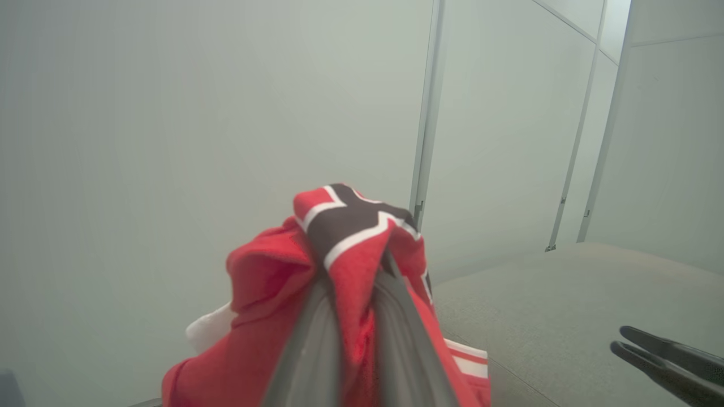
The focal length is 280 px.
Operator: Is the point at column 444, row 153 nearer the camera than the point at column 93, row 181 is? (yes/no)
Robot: No
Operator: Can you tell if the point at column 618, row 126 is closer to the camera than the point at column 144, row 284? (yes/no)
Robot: No
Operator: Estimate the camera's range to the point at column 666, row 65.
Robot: 100.3 cm
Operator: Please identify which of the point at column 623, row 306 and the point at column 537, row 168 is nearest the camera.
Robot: The point at column 623, row 306
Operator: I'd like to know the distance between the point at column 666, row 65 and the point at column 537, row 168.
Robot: 60.6 cm
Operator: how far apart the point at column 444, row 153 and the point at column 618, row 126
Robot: 92.4 cm
